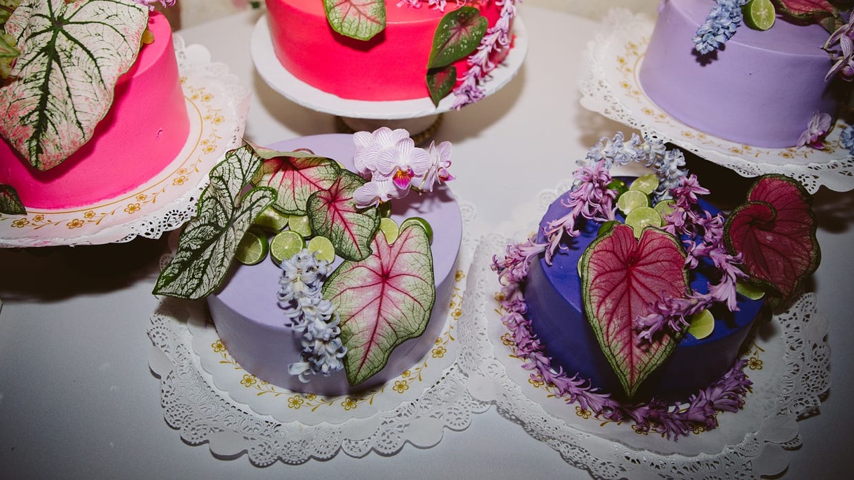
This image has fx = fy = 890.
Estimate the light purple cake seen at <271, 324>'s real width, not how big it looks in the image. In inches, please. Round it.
10 in.
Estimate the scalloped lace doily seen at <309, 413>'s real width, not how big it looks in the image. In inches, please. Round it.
13 in.
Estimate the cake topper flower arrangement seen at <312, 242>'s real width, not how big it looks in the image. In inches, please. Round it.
9 in.
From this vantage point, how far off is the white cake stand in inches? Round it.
40 in.
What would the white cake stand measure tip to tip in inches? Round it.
11 in.
